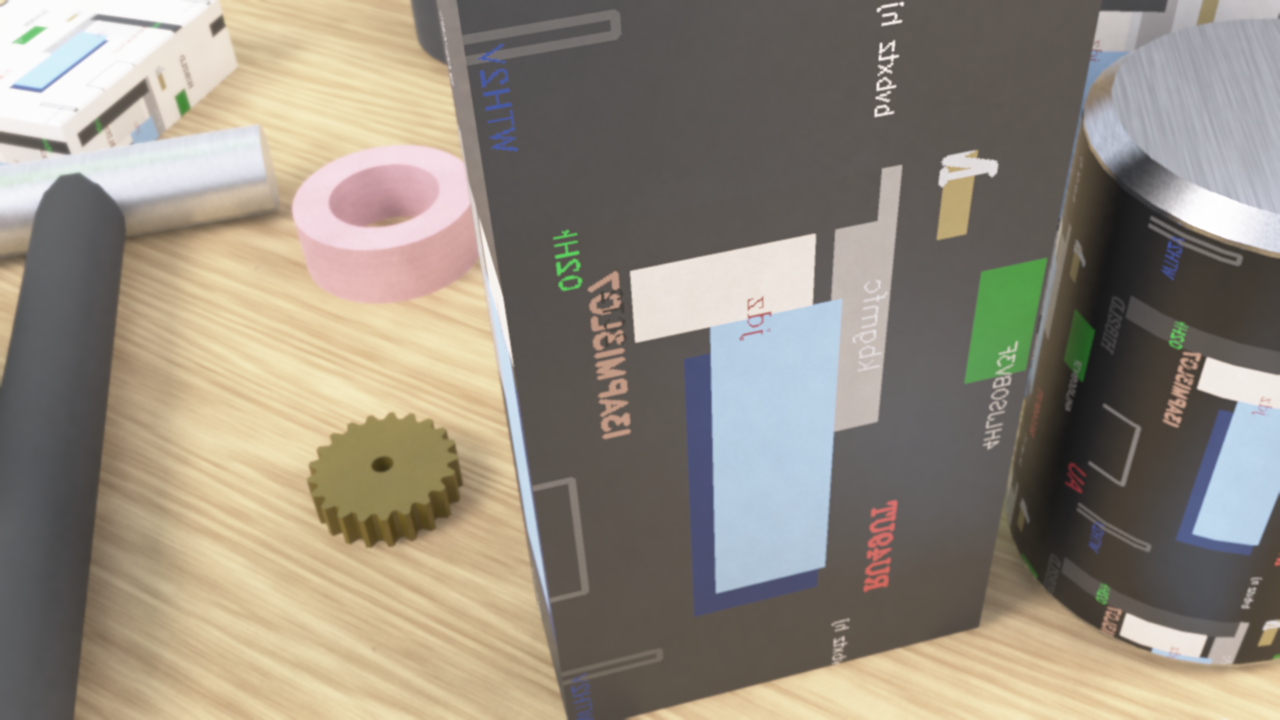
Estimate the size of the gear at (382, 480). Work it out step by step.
Physical size ≈ 3.5 cm
Edge pixels: (313, 500), (458, 459)
Apparent size = √((458 − 313)² + (500 − 459)²) = 151 px
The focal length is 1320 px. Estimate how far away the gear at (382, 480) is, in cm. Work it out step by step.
Distance = focal length × physical size / apparent size = 1320 × 3.5 / 151 = 30.6 cm
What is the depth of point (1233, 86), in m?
0.229
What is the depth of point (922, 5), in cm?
17.7
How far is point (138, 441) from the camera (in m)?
0.336
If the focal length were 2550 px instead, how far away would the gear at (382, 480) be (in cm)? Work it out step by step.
Distance = focal length × physical size / apparent size = 2550 × 3.5 / 151 = 59.1 cm
